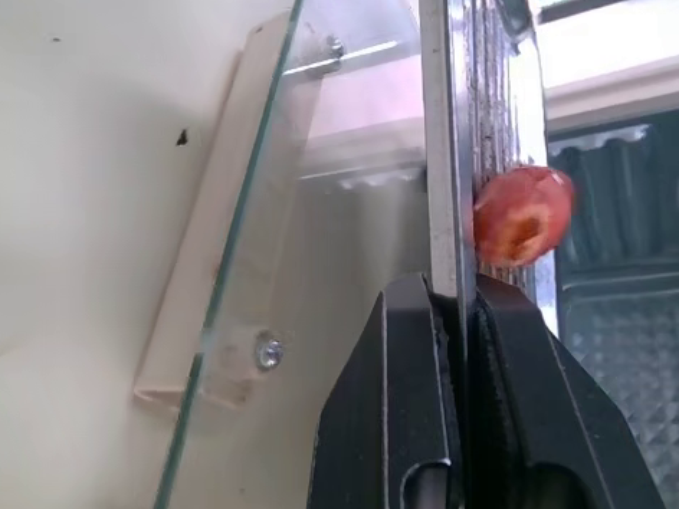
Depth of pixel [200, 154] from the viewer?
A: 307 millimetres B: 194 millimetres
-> B: 194 millimetres
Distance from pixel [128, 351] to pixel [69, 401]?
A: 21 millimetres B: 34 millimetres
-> A: 21 millimetres
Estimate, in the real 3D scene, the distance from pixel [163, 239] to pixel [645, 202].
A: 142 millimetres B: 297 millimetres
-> B: 297 millimetres
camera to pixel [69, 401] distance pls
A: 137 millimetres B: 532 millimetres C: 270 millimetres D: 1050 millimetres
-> A: 137 millimetres
